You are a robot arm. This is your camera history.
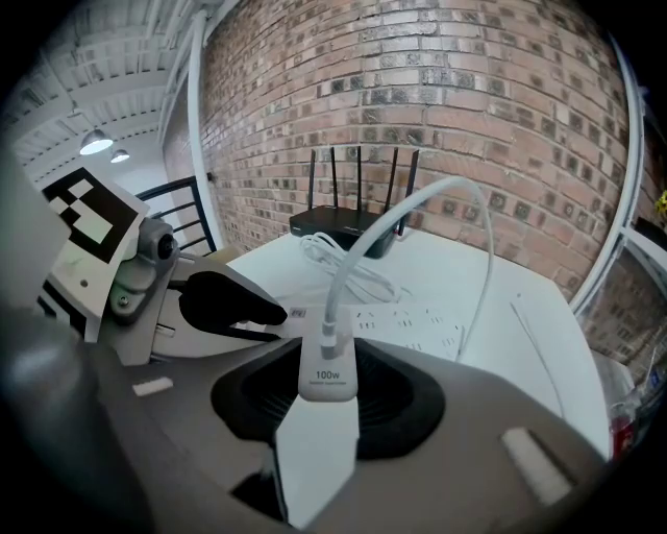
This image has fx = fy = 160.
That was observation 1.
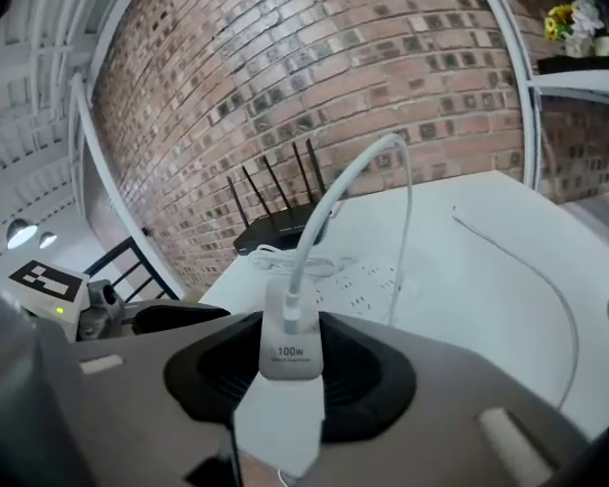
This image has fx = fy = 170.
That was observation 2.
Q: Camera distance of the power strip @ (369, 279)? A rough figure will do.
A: Depth: 23 cm.
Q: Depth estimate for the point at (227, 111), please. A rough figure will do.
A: Approximately 46 cm.
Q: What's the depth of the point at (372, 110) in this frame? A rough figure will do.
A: Roughly 36 cm.
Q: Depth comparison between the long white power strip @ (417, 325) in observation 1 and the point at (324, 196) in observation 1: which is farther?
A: The point at (324, 196) in observation 1, by depth.
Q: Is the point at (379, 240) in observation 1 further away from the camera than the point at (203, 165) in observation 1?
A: No.
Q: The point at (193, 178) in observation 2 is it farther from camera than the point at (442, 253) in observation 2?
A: Yes.
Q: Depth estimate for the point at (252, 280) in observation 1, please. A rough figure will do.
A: Around 26 cm.
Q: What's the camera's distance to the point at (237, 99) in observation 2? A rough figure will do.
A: Depth: 43 cm.
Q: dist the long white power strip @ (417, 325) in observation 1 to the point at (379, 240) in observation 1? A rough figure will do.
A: Approximately 19 cm.
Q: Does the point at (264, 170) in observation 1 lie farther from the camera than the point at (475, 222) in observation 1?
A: Yes.
